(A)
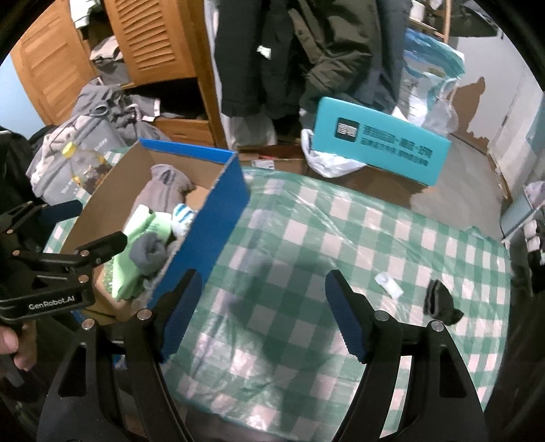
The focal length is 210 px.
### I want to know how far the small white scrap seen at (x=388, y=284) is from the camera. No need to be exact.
Roughly 27 centimetres from the viewpoint.

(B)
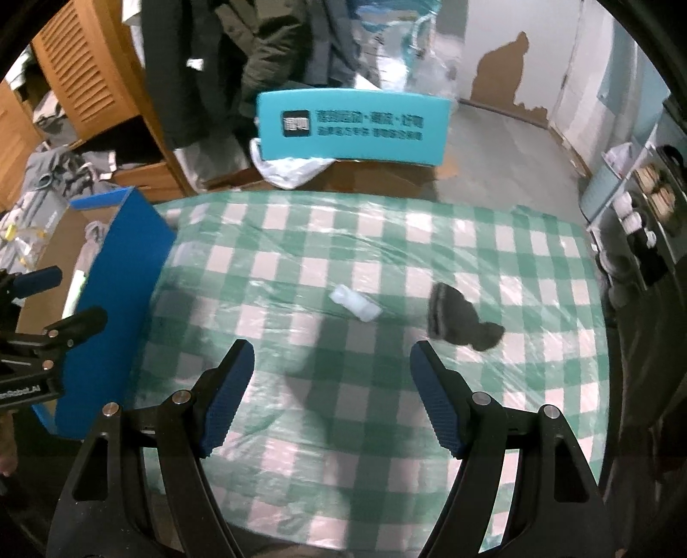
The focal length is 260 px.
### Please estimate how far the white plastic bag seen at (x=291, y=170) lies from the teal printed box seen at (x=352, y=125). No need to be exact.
About 14 centimetres apart.

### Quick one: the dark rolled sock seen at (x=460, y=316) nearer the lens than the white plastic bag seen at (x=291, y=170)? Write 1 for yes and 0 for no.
1

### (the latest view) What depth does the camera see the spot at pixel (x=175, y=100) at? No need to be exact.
I'd estimate 41 centimetres.

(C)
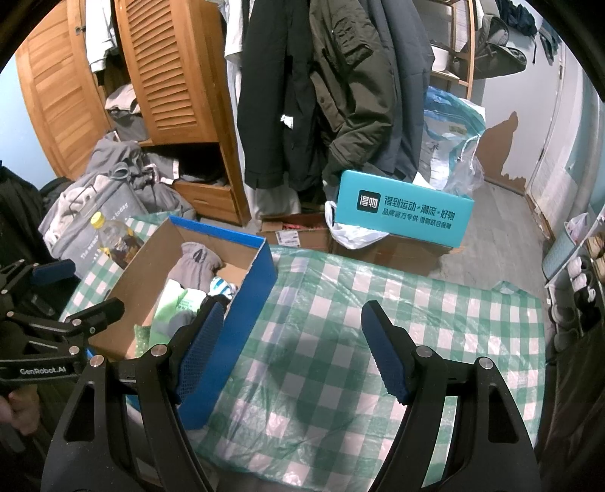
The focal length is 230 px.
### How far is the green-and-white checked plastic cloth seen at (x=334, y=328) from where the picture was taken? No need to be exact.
Looks like 36 centimetres.

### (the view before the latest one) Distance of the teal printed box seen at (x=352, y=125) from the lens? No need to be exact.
Its depth is about 41 centimetres.

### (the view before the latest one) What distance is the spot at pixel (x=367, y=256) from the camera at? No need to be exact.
Depth: 31 centimetres.

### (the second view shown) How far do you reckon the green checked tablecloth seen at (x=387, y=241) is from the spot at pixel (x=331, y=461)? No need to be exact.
They're about 25 centimetres apart.

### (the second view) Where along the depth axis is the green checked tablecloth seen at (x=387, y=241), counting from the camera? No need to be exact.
Looks like 31 centimetres.

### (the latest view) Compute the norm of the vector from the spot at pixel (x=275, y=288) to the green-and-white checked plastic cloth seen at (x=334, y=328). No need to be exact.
I get 13 centimetres.

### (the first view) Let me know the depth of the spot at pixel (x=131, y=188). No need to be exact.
Close to 35 centimetres.

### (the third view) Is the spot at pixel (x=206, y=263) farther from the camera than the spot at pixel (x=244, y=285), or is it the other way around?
the spot at pixel (x=206, y=263)

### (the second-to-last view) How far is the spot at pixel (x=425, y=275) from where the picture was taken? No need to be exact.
About 29 centimetres.

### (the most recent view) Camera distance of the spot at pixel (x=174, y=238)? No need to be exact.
The spot at pixel (x=174, y=238) sits about 44 centimetres away.

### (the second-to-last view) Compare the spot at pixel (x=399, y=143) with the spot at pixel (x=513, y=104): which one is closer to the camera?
The closer one is the spot at pixel (x=399, y=143).

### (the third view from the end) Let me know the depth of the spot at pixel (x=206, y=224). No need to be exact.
It's about 25 centimetres away.

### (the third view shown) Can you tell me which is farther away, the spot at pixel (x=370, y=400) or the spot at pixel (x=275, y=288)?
The spot at pixel (x=275, y=288) is farther.

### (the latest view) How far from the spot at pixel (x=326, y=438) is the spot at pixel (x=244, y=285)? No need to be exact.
It comes to 26 centimetres.

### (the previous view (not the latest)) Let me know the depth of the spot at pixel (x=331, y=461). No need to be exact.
Somewhere near 21 centimetres.

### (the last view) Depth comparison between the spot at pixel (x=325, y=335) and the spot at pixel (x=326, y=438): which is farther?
The spot at pixel (x=325, y=335), by depth.

